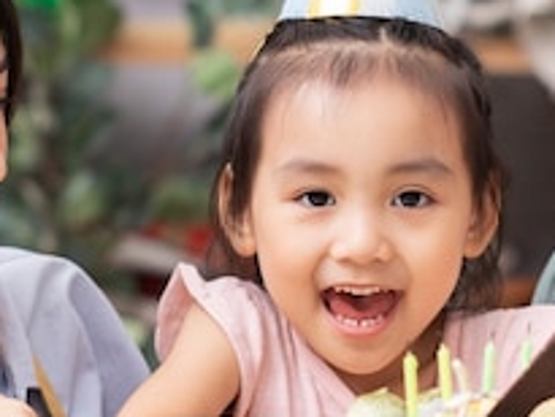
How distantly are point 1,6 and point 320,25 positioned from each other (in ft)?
0.78

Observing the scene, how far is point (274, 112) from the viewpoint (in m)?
1.94

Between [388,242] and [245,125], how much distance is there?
0.16m

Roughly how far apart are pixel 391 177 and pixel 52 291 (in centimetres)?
35

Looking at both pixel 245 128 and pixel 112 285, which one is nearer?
pixel 245 128

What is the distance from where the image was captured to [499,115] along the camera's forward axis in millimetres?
5117

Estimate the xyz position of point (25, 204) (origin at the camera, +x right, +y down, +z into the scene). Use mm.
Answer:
(-395, -7, 4187)

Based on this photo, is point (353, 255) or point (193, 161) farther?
point (193, 161)

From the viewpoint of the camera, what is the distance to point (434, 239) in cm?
190

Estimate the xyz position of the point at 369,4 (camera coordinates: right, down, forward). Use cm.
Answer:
(7, -15, 198)

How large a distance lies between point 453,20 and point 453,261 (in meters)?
2.26

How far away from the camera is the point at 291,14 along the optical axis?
2024 mm

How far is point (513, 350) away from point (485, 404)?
455 millimetres

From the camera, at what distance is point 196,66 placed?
412 cm

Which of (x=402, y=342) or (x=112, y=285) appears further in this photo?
(x=112, y=285)

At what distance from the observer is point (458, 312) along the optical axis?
2.02 m

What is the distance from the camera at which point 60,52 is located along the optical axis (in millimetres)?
4182

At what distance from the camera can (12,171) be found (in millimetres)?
4146

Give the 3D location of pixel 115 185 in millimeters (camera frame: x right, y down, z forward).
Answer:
(-264, -38, 4325)

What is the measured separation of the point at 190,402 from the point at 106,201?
8.00 feet

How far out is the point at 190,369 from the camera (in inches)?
74.2
